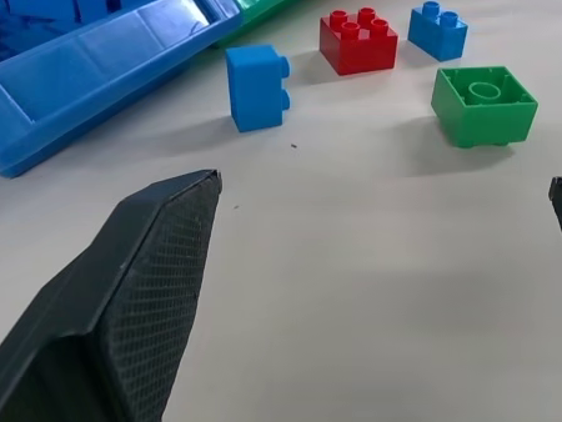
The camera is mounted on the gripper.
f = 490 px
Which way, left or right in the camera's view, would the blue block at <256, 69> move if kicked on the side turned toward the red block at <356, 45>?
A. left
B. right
A

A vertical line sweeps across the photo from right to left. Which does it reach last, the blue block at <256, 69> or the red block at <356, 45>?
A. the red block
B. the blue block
B

